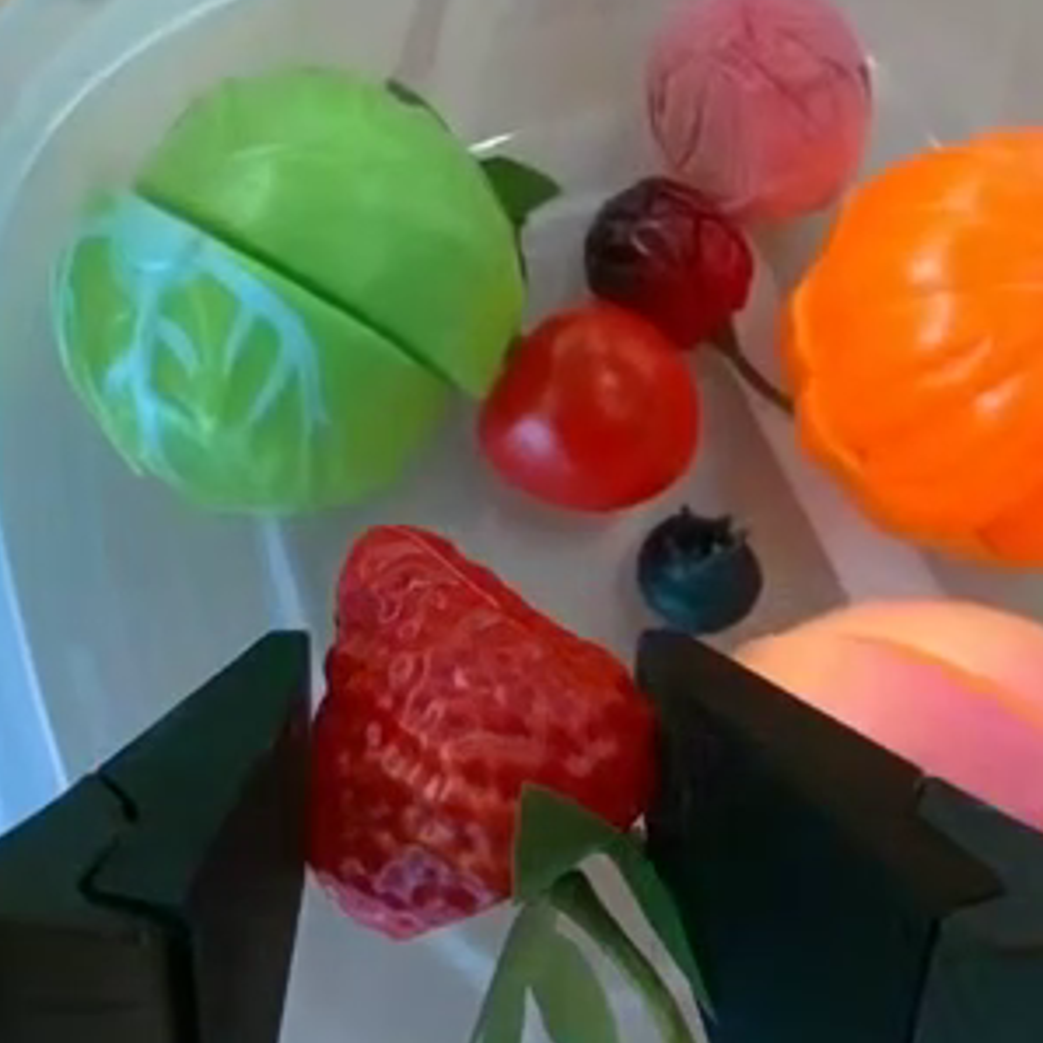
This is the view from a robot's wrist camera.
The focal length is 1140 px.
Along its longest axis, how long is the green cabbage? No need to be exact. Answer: around 4 centimetres
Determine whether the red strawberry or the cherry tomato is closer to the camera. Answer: the red strawberry
